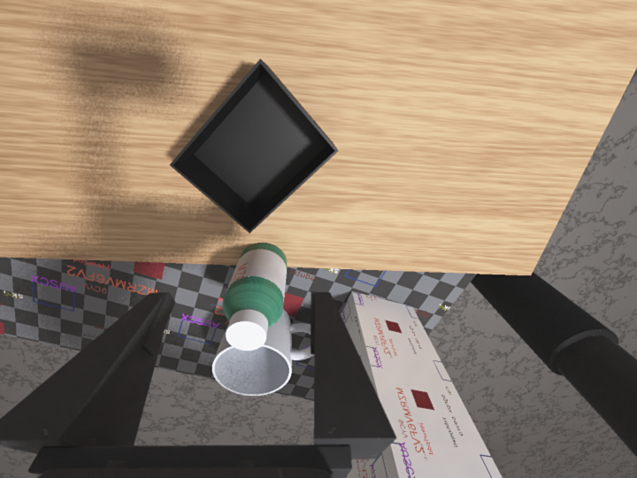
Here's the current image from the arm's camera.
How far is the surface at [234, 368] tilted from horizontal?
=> 88°
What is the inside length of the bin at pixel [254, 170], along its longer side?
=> 9.6 centimeters
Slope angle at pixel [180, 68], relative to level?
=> 0°
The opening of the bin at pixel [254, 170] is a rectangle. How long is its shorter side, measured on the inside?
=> 7.4 centimeters
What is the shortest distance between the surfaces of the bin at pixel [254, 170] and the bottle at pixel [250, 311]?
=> 3.2 centimeters
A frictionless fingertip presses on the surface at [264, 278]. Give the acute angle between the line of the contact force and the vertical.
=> 90°
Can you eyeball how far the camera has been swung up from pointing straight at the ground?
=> 27°
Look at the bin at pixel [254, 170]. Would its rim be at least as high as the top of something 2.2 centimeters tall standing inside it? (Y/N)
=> Y
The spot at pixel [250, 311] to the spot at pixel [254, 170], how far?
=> 12.5 centimeters
